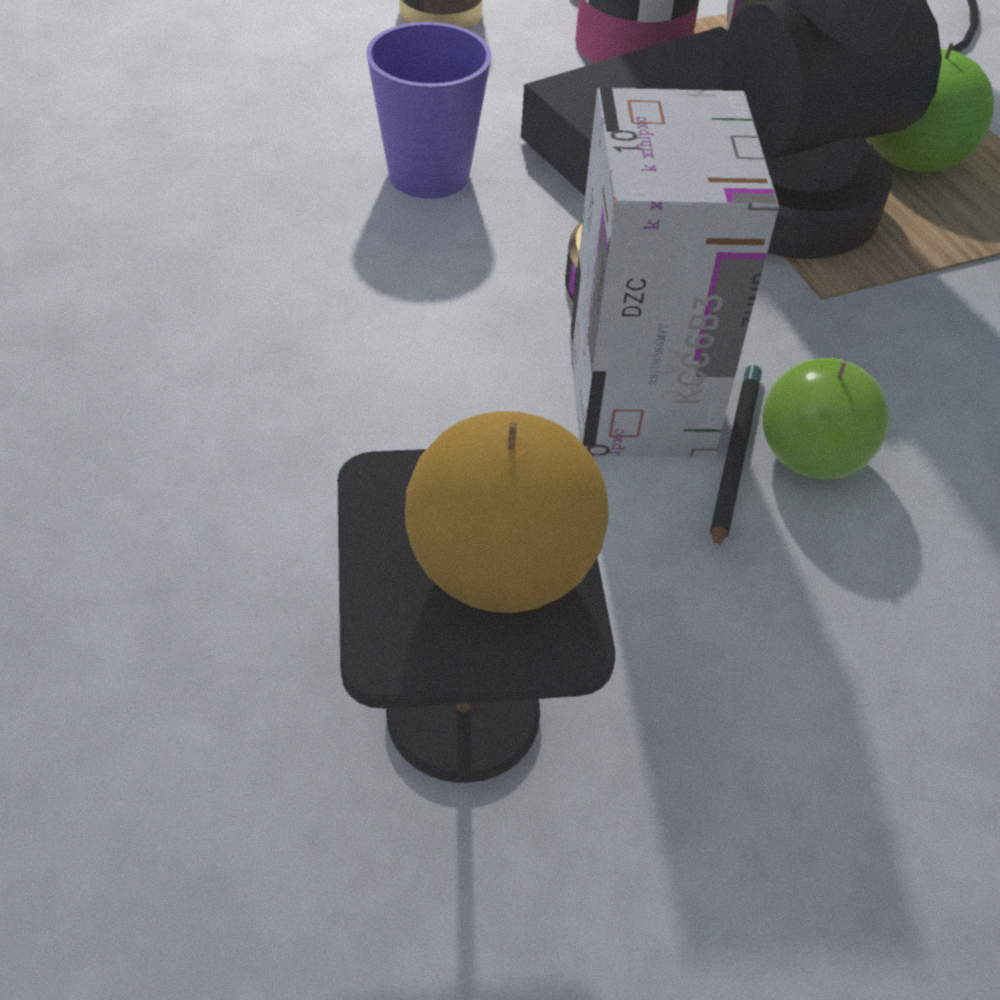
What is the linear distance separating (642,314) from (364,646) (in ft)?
0.75

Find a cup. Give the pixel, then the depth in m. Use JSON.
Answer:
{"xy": [428, 113], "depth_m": 0.725}

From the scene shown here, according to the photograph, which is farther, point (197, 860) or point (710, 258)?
point (710, 258)

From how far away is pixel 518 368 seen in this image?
26.75 inches

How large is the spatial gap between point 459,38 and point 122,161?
0.23 m

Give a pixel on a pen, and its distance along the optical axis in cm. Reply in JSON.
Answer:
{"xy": [735, 456], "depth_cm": 62.8}

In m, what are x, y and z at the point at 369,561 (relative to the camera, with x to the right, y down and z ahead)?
(-0.048, 0.023, 0.445)

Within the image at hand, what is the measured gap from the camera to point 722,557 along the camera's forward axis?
596 mm

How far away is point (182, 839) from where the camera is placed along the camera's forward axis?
0.49 metres

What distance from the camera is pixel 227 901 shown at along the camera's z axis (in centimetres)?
47.2

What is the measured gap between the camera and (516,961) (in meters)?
0.46

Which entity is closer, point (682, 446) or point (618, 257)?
point (618, 257)

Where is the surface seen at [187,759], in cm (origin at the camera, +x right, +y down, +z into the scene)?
(-13.2, 10.9, 51.2)

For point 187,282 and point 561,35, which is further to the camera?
point 561,35

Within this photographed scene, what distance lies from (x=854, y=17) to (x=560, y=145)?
0.666 feet

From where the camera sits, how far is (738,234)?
53.2 centimetres

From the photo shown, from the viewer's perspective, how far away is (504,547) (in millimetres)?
388

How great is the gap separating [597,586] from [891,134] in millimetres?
487

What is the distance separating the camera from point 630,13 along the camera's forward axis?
85.5 centimetres
